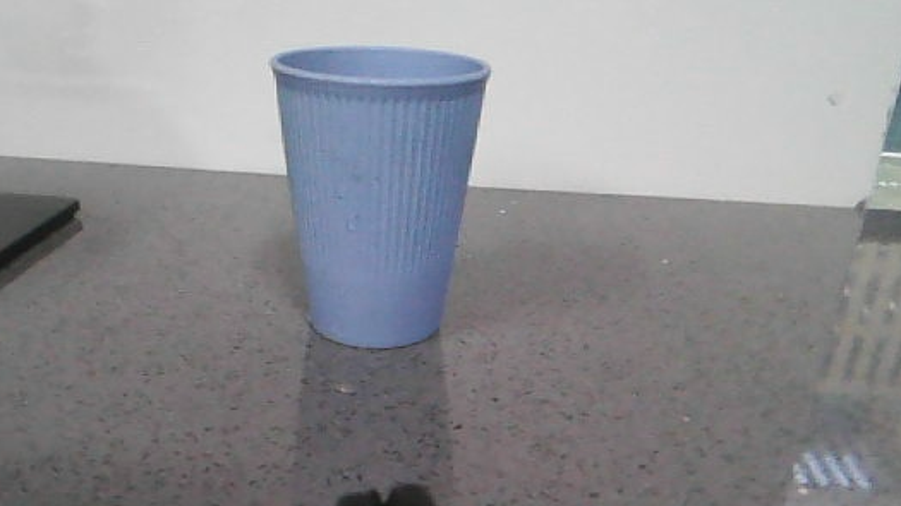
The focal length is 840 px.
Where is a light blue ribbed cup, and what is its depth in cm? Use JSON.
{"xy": [378, 119], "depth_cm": 28.5}
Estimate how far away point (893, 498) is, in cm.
25.9
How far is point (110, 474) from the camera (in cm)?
25.8
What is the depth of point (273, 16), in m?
0.525
